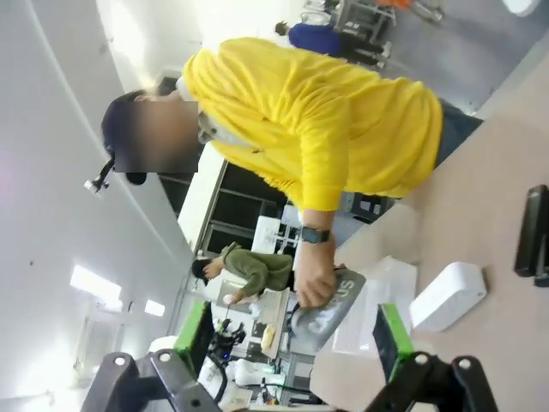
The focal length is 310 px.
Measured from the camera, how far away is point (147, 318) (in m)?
4.336

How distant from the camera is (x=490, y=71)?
1692mm

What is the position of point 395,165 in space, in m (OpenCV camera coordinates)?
(0.327, -0.131, 0.760)

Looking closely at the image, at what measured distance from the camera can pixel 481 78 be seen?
1.827 metres

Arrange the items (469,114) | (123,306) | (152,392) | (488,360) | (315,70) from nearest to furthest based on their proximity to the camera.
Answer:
(152,392)
(488,360)
(315,70)
(469,114)
(123,306)

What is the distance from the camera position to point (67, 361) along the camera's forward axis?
275.0cm

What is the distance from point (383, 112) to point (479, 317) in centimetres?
52.2

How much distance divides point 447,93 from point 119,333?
4.730 meters

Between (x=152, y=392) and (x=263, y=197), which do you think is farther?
(x=263, y=197)

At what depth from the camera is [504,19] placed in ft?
4.493

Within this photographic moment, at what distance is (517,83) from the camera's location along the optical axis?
136.3 cm

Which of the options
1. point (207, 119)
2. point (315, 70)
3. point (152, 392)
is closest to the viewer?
point (152, 392)

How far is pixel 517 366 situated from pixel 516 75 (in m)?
1.938

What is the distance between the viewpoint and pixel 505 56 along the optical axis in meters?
1.456

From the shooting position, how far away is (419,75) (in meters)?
2.952

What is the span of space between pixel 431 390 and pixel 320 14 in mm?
3763

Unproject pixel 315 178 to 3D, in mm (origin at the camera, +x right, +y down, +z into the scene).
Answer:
(99, -80, 669)

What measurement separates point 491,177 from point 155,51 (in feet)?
13.644

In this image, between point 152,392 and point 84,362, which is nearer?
point 152,392

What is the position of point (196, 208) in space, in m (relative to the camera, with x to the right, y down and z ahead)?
(-1.236, -0.130, 5.215)

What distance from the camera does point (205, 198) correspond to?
517.3 cm

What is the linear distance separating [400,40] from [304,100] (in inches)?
126.11
